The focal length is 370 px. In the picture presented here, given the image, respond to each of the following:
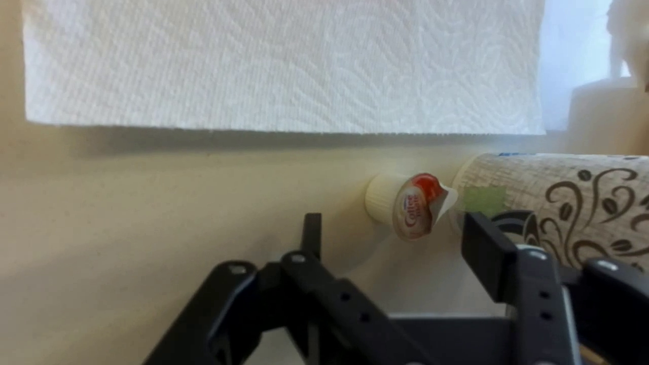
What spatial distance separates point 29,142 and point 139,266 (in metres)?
0.056

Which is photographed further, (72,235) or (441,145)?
(441,145)

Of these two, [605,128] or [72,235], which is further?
[605,128]

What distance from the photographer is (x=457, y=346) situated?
86mm

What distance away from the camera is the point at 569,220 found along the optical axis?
0.174 m

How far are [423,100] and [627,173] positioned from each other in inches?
3.82

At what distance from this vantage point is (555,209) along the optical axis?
18.1cm

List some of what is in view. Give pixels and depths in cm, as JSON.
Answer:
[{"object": "small white container", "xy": [382, 197], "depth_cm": 18.7}]

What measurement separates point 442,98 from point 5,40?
18.5 cm

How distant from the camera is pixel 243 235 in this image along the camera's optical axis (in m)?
0.164

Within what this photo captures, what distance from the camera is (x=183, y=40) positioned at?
5.12 inches

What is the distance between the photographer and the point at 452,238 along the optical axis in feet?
0.832

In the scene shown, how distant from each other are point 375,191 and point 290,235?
50 mm

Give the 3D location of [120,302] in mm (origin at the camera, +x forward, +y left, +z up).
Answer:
(141, 78, -45)

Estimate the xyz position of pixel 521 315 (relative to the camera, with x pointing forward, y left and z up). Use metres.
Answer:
(0.087, -0.046, -0.031)

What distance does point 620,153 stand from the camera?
38.6 centimetres

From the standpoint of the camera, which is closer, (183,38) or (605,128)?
(183,38)

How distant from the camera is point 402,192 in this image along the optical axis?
0.584 feet
